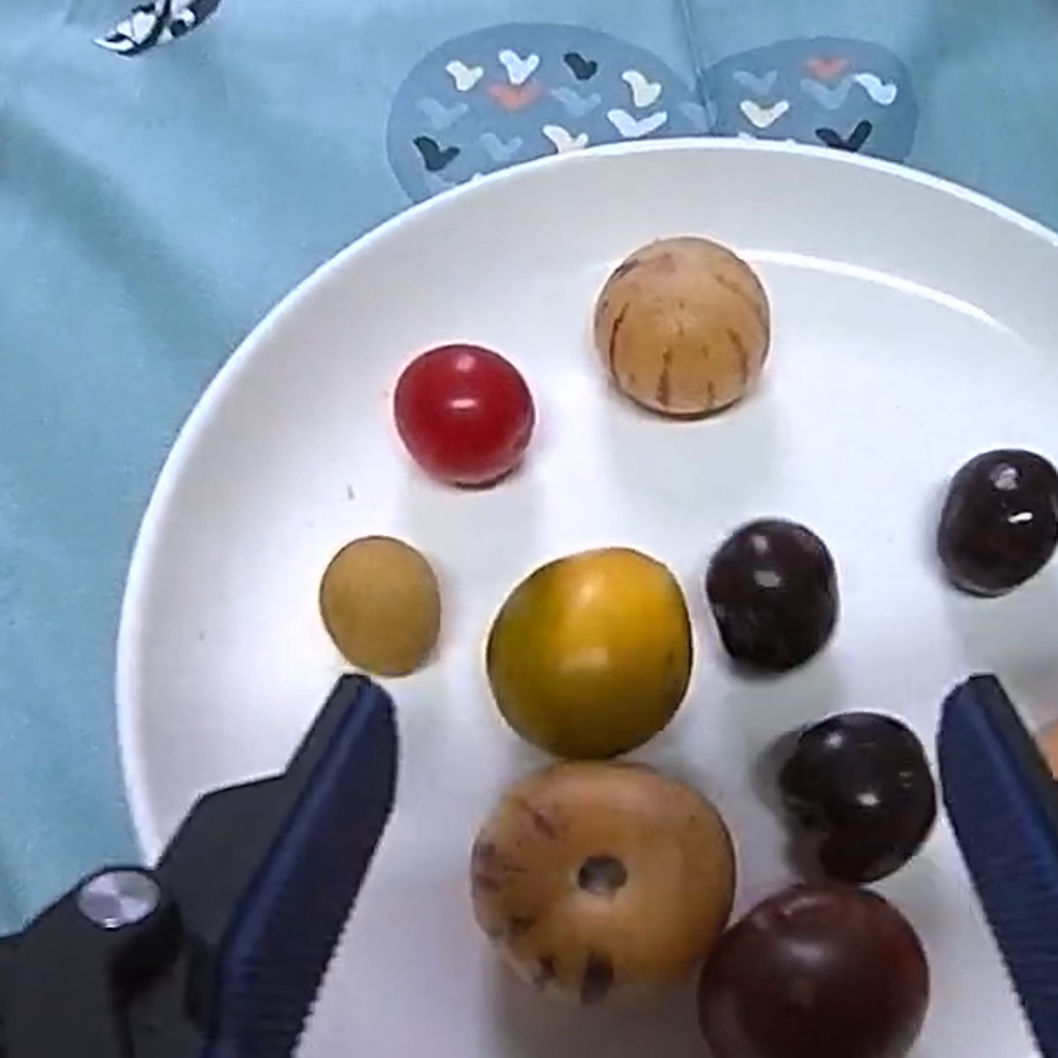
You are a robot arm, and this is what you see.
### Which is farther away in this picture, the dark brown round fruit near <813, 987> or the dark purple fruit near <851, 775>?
the dark purple fruit

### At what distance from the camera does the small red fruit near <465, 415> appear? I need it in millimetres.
approx. 224 mm

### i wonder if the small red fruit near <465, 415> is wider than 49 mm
nope

